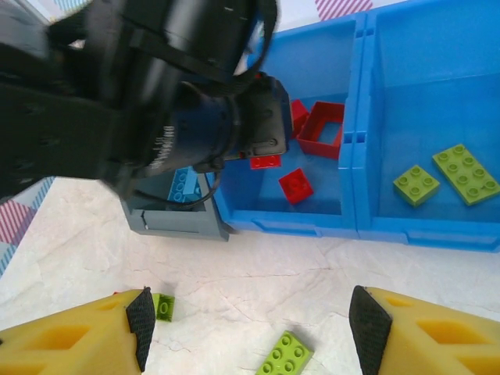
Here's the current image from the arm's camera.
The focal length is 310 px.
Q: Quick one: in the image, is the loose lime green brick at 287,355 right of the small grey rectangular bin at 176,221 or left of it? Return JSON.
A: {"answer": "right"}
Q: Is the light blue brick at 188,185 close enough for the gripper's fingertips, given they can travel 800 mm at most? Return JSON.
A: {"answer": true}
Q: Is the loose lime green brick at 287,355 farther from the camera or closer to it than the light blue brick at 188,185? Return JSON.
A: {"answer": "closer"}
